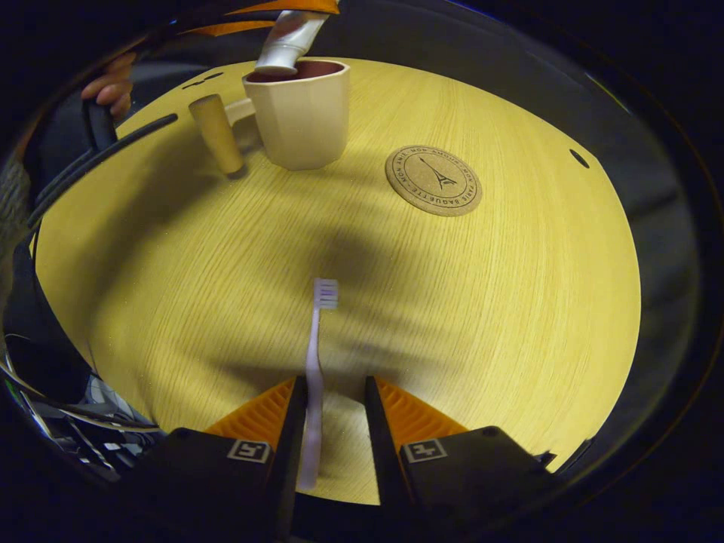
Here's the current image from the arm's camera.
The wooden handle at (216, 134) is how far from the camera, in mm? 119 mm
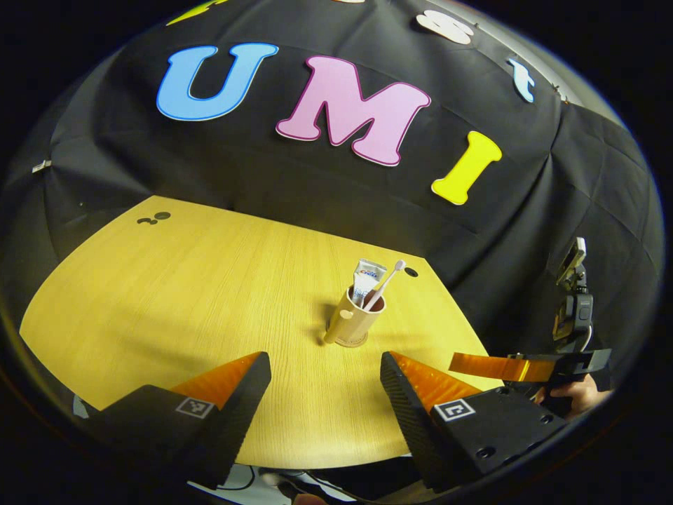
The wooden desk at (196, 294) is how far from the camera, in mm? 359 mm
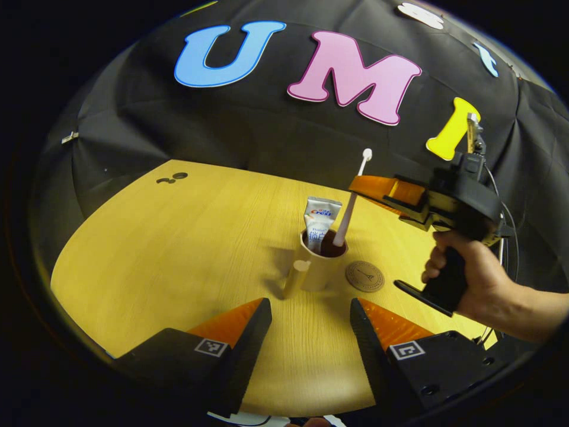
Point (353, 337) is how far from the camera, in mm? 219 mm
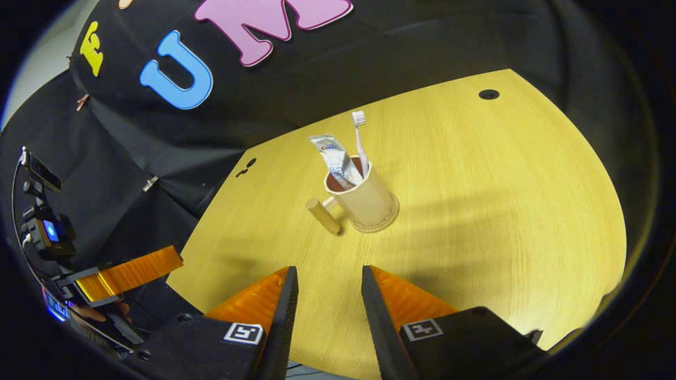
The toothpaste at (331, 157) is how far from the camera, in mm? 328 mm
